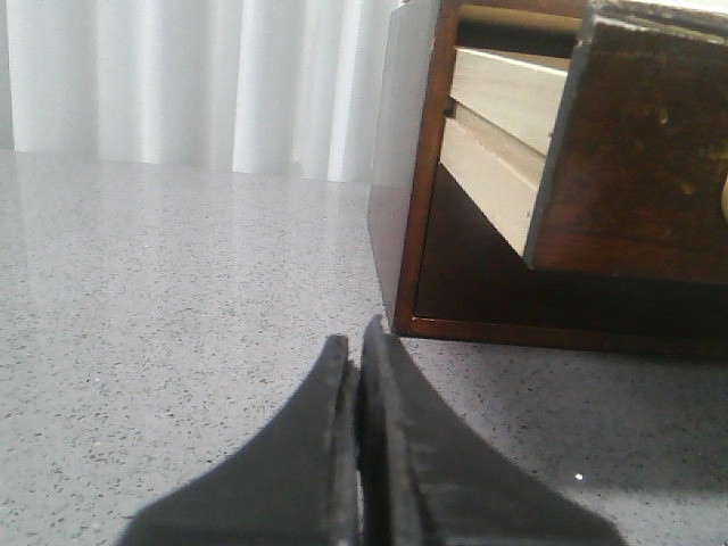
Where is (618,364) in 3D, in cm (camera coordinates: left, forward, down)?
(-16.0, 35.5, 7.4)

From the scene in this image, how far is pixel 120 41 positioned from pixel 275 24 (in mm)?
194

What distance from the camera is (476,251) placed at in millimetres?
341

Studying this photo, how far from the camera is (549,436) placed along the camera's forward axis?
27.7cm

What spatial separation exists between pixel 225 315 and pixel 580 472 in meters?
0.223

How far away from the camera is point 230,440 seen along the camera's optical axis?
24.9 centimetres

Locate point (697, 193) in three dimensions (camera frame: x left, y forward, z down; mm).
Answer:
(-104, 176, -17)

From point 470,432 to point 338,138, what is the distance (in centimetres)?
69.5

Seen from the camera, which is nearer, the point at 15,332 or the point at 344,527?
the point at 344,527

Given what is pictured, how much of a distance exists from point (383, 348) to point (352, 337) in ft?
0.783

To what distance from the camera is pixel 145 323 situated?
34.0 centimetres

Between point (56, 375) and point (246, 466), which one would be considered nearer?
point (246, 466)

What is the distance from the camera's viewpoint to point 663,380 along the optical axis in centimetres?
34.2

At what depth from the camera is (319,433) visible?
0.262 ft

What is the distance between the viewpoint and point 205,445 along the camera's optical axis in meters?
0.244

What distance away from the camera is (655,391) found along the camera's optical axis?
1.077 feet

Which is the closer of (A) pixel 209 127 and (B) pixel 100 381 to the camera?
(B) pixel 100 381

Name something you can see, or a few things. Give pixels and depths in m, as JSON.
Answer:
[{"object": "drawer", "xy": [636, 148], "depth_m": 0.169}, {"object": "cabinet", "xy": [408, 172], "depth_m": 0.339}]
